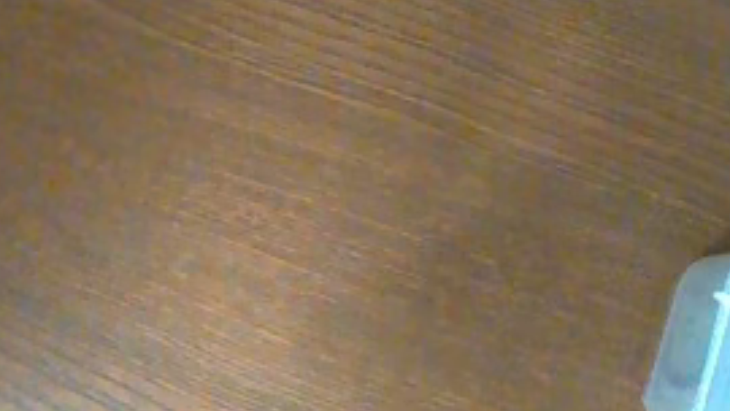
- camera depth of the point at (550, 404): 36.5 cm
- the point at (517, 409) distance to camera: 36.7 cm
- distance from camera to the point at (701, 9): 35.8 cm
- the point at (571, 87) camera range: 36.5 cm
- camera range to the point at (693, 298): 35.4 cm
- the point at (28, 120) depth (from camera): 39.3 cm
- distance from the point at (571, 87) to the point at (550, 404): 13.4 cm
- real distance the point at (693, 298) to the point at (28, 120): 29.2 cm
